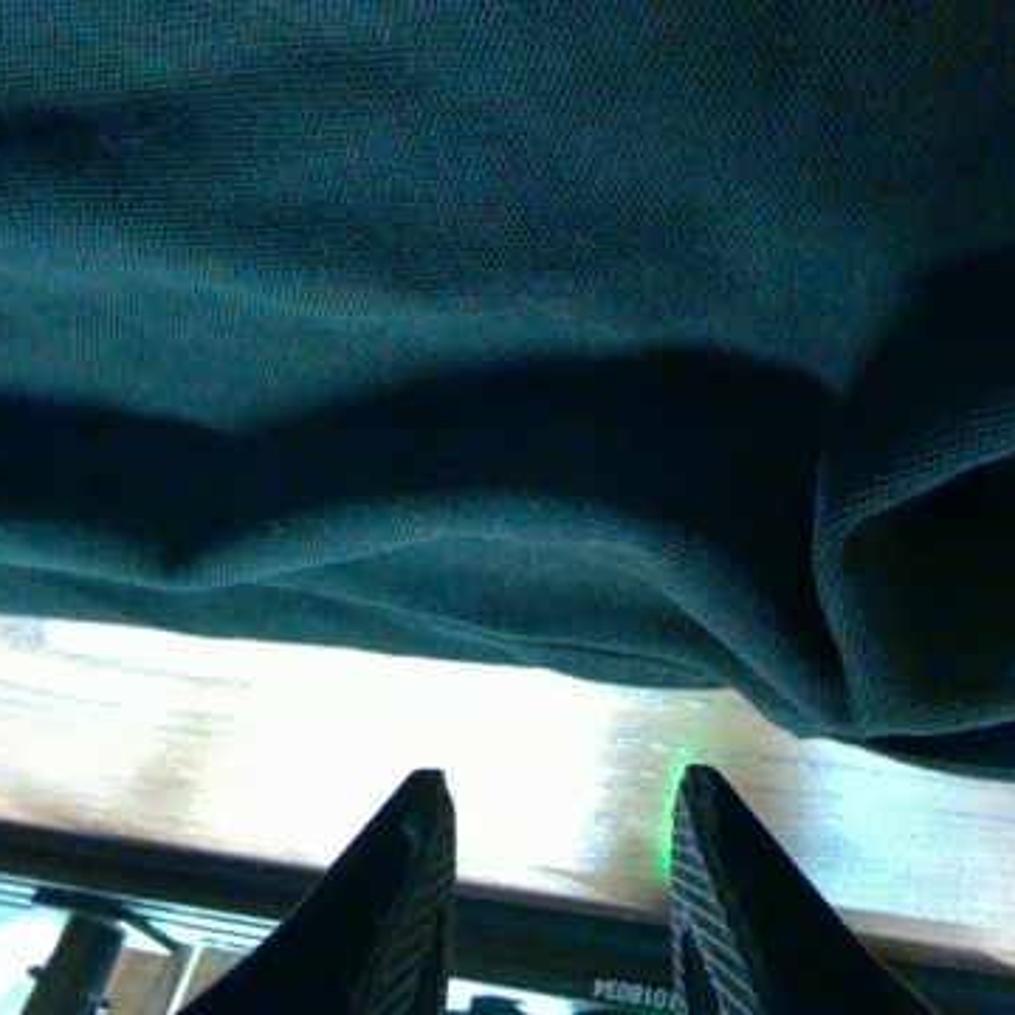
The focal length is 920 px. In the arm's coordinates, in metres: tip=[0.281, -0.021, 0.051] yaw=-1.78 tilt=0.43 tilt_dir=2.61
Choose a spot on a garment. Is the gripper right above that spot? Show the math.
Garment: pixel (576, 339)
Going straight down, the gripper lands at: (614, 509)
Offset right in the picture ≈ -0.008 m
Offset up in the picture ≈ 0.015 m
Picture right, in the arm's axes = (cos(yaw), sin(yaw)) = (cos(-1.78), sin(-1.78)) = (-0.208, -0.978)
Picture up, in the arm's axes = (-sin(yaw), cos(yaw)) = (0.978, -0.208)
Move = offset right · picture right + offset up · picture up = -0.008 · (-0.208, -0.978) + 0.015 · (0.978, -0.208) = (0.016, 0.005) m
Goal = tip + move = (0.281, -0.021) + (0.016, 0.005) = (0.297, -0.016) m
Length of the move = √(0.016² + 0.005²) = 0.017 m
Lined up (within 0.02 m)? 0.017 < 0.02, so yes
